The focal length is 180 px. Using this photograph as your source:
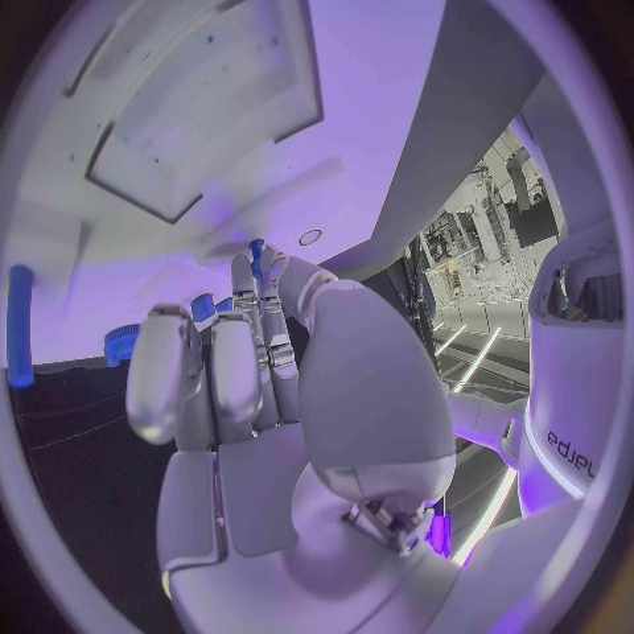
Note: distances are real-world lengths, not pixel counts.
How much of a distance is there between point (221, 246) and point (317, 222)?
3.10 inches

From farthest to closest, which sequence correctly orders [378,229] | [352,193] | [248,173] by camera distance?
1. [378,229]
2. [352,193]
3. [248,173]

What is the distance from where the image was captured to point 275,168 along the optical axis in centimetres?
7.5

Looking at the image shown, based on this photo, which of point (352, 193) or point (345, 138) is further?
point (352, 193)

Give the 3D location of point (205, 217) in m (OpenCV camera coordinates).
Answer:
(-0.056, -0.043, 0.080)

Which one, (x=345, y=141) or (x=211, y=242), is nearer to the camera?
(x=345, y=141)

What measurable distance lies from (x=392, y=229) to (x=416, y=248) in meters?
0.428

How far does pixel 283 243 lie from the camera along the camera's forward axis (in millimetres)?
145

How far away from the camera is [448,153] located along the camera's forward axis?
0.109 meters

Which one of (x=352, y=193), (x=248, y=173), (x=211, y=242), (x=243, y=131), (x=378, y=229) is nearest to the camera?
(x=243, y=131)

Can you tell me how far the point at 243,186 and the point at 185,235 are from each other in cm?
4.2

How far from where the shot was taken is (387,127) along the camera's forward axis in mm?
74

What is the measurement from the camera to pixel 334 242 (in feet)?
0.663

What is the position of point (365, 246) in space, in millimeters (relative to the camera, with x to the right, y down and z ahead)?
(87, -89, 268)

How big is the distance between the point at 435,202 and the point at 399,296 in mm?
491

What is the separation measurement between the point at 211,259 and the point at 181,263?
23 millimetres

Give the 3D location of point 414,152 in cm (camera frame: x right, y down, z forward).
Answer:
(7.8, -9.9, 10.0)

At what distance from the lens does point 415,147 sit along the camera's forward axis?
3.72 inches

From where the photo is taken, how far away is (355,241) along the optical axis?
229 mm

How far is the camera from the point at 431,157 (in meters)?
0.110

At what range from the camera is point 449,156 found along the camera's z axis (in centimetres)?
11.3

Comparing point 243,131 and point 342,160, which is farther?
point 342,160

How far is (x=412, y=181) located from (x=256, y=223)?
5.92 inches
